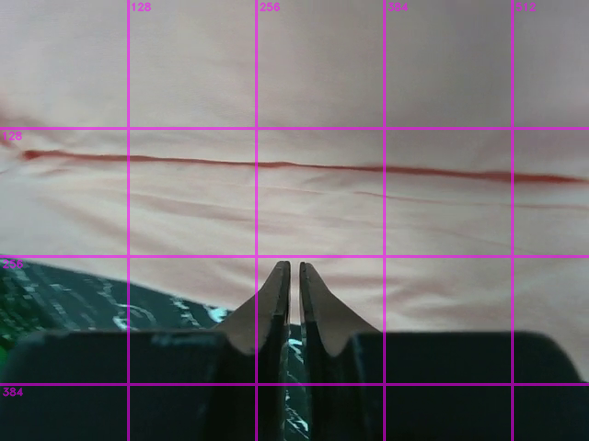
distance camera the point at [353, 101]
Around 6.5 in
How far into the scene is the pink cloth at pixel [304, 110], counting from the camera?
Around 7.0 in
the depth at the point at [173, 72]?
Around 7.5 in
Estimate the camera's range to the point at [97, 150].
Around 9.5 in
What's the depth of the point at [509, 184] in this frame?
Around 6.3 in
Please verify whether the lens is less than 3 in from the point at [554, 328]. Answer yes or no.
No
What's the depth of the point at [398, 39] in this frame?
Around 5.8 in
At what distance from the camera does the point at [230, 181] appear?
Around 8.4 in
